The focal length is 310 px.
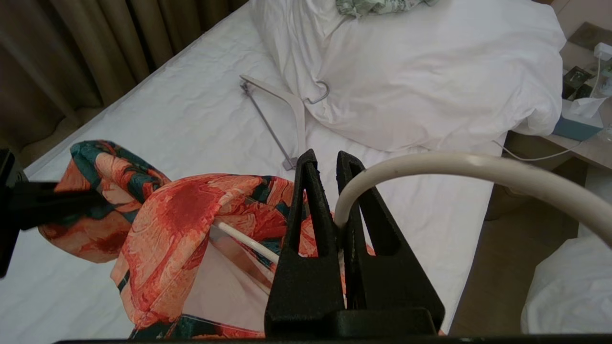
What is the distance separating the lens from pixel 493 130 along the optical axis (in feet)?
3.096

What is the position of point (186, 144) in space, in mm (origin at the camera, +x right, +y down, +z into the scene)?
(-372, -87, 943)

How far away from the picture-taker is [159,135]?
0.945m

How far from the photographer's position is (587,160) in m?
1.245

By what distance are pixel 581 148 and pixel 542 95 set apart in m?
0.503

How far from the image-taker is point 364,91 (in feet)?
3.016

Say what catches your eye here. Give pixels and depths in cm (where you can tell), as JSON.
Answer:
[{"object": "thin cream-white wire hanger", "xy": [459, 167]}, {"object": "grey crossbar", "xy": [267, 124], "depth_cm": 102.1}, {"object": "big white pillow", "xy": [430, 72], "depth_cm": 88.1}]

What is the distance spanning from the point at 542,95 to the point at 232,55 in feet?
3.486

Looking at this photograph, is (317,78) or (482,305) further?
(482,305)

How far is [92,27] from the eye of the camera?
133.2 cm

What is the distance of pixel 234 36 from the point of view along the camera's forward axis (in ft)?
3.954

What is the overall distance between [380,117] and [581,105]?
0.901 m

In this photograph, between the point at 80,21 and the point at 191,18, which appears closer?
the point at 80,21

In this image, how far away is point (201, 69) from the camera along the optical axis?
1.099 m

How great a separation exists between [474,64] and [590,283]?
0.751 meters

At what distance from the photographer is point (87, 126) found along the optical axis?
3.025 ft

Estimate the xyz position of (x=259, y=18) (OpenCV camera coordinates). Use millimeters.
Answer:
(-184, -587, 1170)

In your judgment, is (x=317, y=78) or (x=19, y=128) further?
(x=19, y=128)
